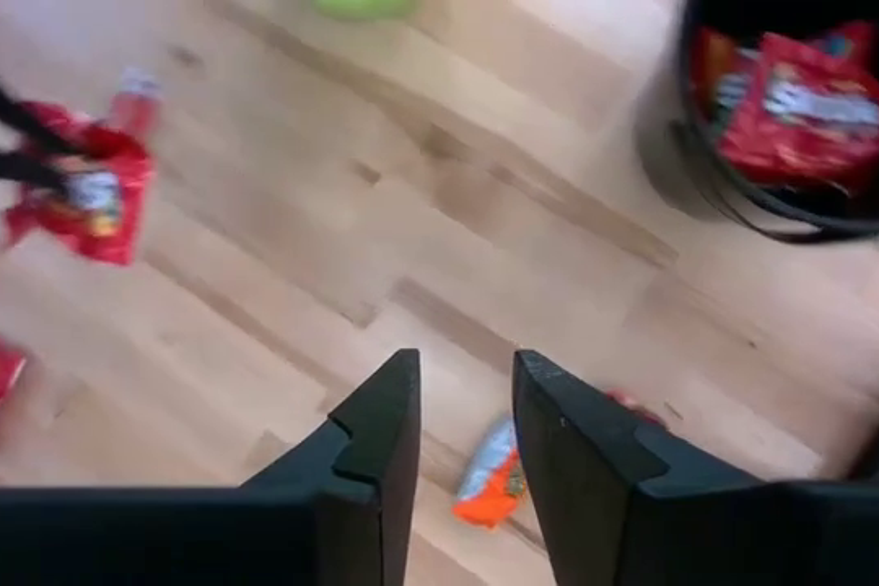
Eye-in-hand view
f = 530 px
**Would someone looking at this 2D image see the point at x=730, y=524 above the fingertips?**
No.

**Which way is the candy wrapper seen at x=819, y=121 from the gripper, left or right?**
I'm going with right.

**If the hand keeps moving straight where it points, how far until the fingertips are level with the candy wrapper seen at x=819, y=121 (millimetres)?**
About 172 mm along the axis.

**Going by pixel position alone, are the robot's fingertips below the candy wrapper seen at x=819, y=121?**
Yes.

